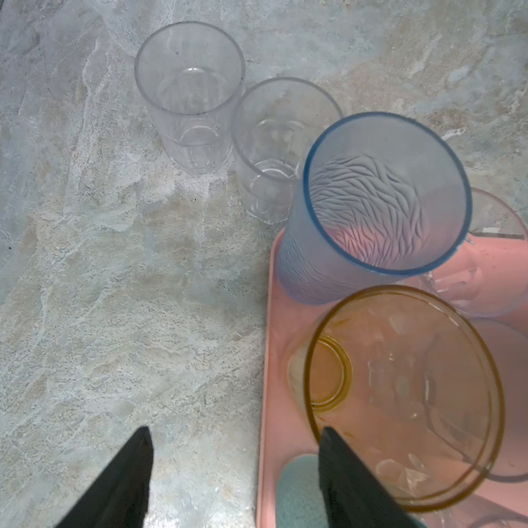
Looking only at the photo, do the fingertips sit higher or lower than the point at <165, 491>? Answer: higher
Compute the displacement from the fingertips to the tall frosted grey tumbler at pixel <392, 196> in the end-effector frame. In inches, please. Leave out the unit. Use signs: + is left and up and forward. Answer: [-3.8, +1.7, +4.8]
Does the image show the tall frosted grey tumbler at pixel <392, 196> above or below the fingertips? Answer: above
